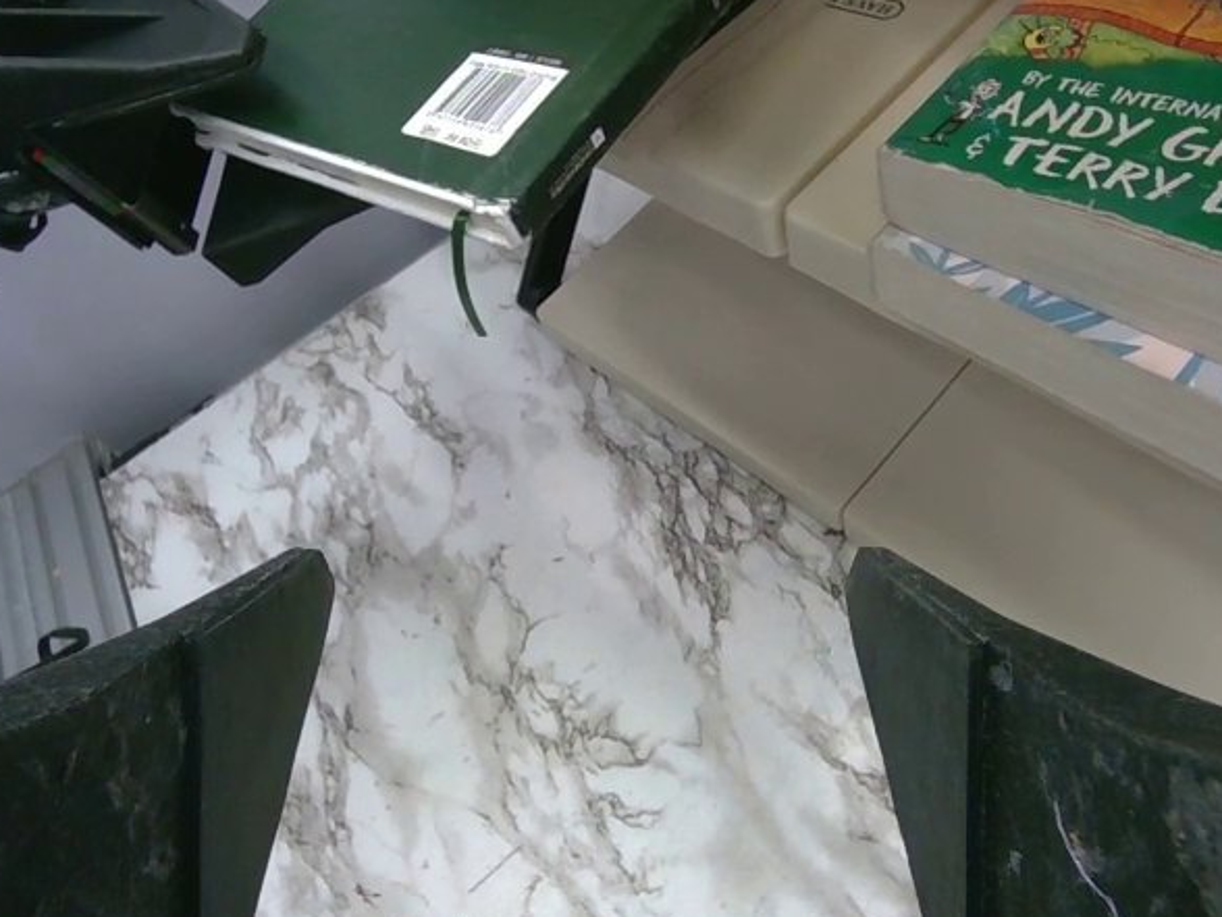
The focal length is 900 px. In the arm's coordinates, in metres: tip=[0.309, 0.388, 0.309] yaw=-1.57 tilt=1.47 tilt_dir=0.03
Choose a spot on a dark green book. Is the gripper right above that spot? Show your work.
Dark green book: at (443, 94)
Going straight down, the gripper lands at: (795, 857)
Gap right in the image ≈ -0.039 m
Gap up in the image ≈ 0.140 m
Image right, in the arm's axes = (cos(yaw), sin(yaw)) = (cos(-1.57), sin(-1.57)) = (0.001, -1.000)
Image up, in the arm's axes = (-sin(yaw), cos(yaw)) = (1.000, 0.001)
Move = gap right × image right + gap up × image up = -0.039 × (0.001, -1.000) + 0.140 × (1.000, 0.001) = (0.140, 0.039) m
New position = tip + move = (0.309, 0.388) + (0.140, 0.039) = (0.449, 0.427) m
Distance to move = √(0.140² + 0.039²) = 0.145 m
Lined up (within 0.02 m)? 0.145 ≥ 0.02, so no
